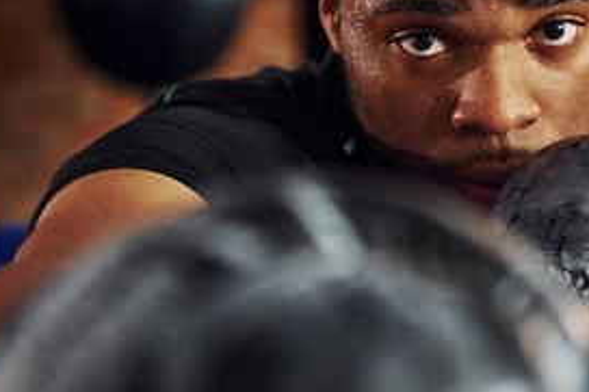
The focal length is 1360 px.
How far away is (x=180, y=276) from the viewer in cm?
51

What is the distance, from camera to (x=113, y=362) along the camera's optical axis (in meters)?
0.49

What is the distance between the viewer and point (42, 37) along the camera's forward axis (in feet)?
16.1

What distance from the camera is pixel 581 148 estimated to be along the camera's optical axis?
90cm

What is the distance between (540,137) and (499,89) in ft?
0.20

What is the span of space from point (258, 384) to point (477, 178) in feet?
1.93

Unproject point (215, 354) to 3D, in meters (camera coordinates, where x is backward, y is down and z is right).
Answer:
(-0.48, 0.05, -0.03)

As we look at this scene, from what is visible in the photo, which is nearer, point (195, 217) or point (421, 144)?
point (195, 217)

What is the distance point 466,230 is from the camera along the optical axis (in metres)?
0.55

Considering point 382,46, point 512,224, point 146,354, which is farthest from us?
point 382,46

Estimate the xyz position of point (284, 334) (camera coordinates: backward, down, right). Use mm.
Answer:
(-483, 49, -3)

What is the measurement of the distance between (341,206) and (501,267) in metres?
0.07

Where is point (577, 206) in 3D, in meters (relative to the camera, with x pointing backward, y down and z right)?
(-0.85, 0.01, 0.18)

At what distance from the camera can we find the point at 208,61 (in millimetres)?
3663

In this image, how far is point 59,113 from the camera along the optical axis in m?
4.95

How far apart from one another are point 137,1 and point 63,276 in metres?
2.97

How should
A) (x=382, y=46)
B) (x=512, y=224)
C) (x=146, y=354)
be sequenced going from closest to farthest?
(x=146, y=354) < (x=512, y=224) < (x=382, y=46)

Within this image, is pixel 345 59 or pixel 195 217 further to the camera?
pixel 345 59

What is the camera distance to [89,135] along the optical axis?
4.98 m

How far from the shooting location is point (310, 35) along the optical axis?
2.62 metres

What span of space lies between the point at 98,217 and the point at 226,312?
0.39m

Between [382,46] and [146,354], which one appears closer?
[146,354]

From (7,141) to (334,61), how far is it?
12.6ft
